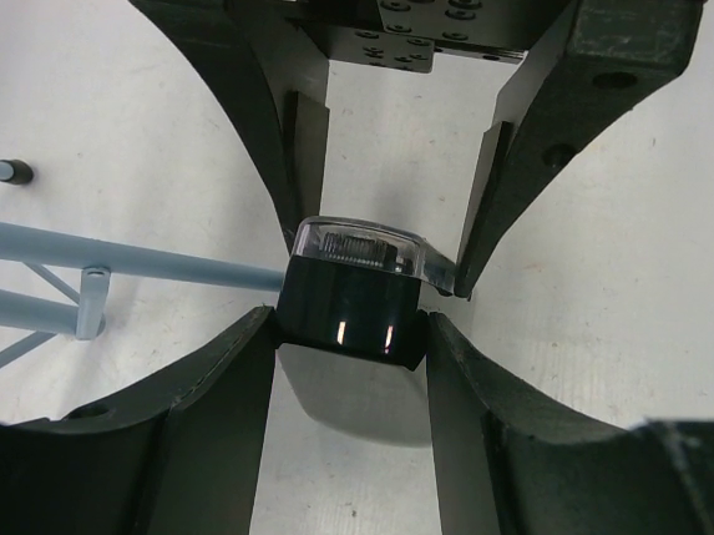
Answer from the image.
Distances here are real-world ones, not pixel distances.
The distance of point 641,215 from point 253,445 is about 30.4 centimeters.
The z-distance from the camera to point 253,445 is 11.8 centimeters.
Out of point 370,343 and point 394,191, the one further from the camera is point 394,191.
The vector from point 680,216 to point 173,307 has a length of 35.1 centimeters.
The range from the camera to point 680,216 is 31.5 centimeters.
